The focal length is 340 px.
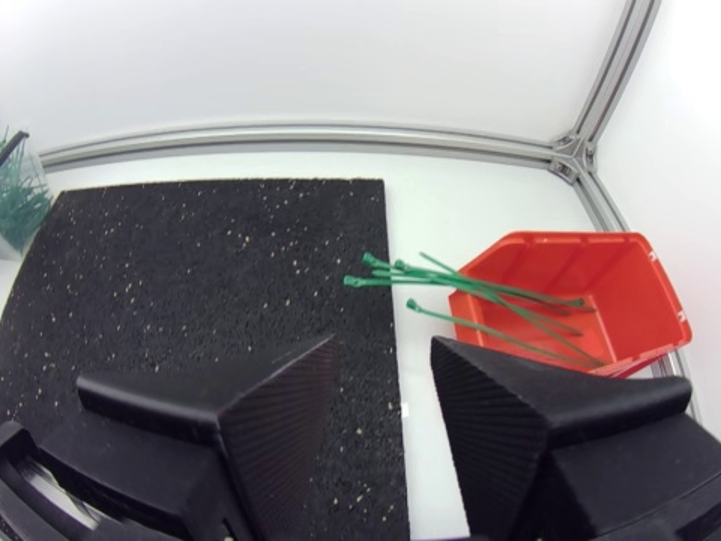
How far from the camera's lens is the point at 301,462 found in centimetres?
7.3

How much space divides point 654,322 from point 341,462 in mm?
353

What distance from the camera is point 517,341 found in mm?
330

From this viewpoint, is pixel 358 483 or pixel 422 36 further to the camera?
pixel 422 36

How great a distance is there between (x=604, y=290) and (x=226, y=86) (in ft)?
2.063

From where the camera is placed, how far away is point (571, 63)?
40.2 cm

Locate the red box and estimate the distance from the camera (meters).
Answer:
(628, 307), 0.310 meters

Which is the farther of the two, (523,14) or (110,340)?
(523,14)

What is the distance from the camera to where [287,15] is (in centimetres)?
37.2

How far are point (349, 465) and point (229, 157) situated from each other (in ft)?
1.573

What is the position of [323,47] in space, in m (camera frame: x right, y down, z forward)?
(-0.060, -0.322, 0.419)

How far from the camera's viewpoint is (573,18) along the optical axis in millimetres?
336

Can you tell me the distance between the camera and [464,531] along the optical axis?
237mm

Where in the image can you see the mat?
(194, 286)

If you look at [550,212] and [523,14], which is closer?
[523,14]

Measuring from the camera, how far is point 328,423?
28.9cm

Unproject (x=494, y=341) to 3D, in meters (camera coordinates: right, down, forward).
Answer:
(0.146, 0.080, 0.349)

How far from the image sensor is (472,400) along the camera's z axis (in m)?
0.072

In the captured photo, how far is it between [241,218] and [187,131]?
0.237 metres
